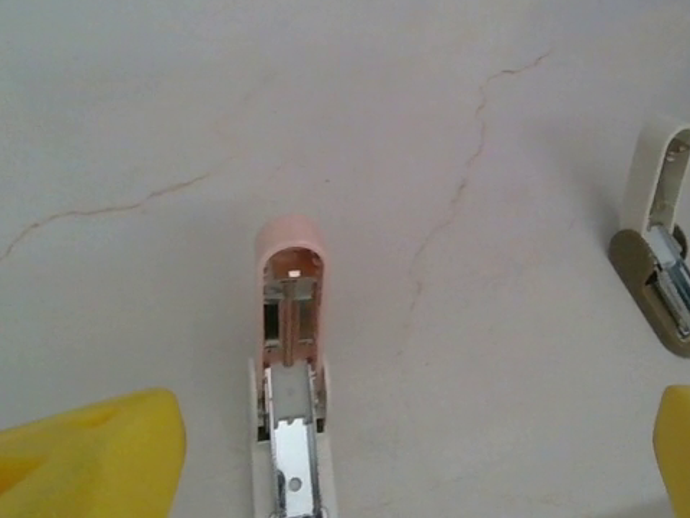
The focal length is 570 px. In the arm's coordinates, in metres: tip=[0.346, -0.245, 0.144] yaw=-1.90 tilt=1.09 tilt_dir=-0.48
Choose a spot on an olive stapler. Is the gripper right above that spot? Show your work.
Olive stapler: pixel (664, 253)
Going straight down, the gripper lands at: (322, 512)
Gap right in the picture ~ 0.150 m
Gap up in the picture ~ 0.111 m
Picture right, in the arm's axes = (cos(yaw), sin(yaw)) = (cos(-1.90), sin(-1.90)) = (-0.323, -0.946)
Picture up, in the arm's axes = (-sin(yaw), cos(yaw)) = (0.946, -0.323)
Move = gap right * picture right + gap up * picture up = 0.150 * (-0.323, -0.946) + 0.111 * (0.946, -0.323) = (0.057, -0.178) m
New position = tip + move = (0.346, -0.245) + (0.057, -0.178) = (0.403, -0.423) m
Length of the move = sqrt(0.057**2 + (-0.178)**2) = 0.187 m
Lined up (within 0.02 m)? 0.187 >= 0.02, so no
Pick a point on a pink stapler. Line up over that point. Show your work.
Pink stapler: pixel (294, 397)
Going straight down, the gripper lands at: (322, 512)
Gap right in the picture ~ -0.014 m
Gap up in the picture ~ 0.033 m
Picture right, in the arm's axes = (cos(yaw), sin(yaw)) = (cos(-1.90), sin(-1.90)) = (-0.323, -0.946)
Picture up, in the arm's axes = (-sin(yaw), cos(yaw)) = (0.946, -0.323)
Move = gap right * picture right + gap up * picture up = -0.014 * (-0.323, -0.946) + 0.033 * (0.946, -0.323) = (0.036, 0.003) m
New position = tip + move = (0.346, -0.245) + (0.036, 0.003) = (0.382, -0.242) m
Length of the move = sqrt(0.036**2 + 0.003**2) = 0.036 m
Lined up to begin with (within 0.02 m)? 0.036 >= 0.02, so no
